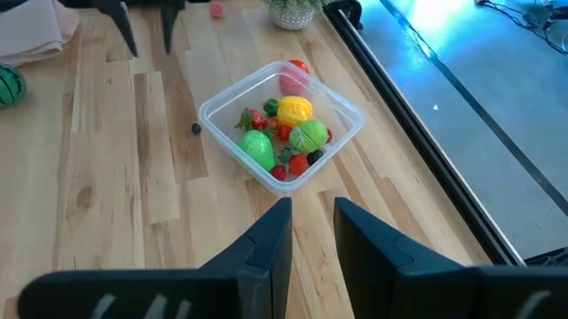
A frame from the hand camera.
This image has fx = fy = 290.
<question>9.8 cm of clearance, enough for the yellow fruit? Answer yes or no.</question>
<answer>yes</answer>
<question>Along the viewing direction, how far away is the tiny dark berry near (193,128) (centimetres)?</question>
<answer>43.4</answer>
<question>Depth reading at the yellow fruit (centimetres)?</question>
<answer>41.3</answer>
<question>What's the camera's distance to the striped watermelon (centimetres)?</question>
<answer>39.9</answer>
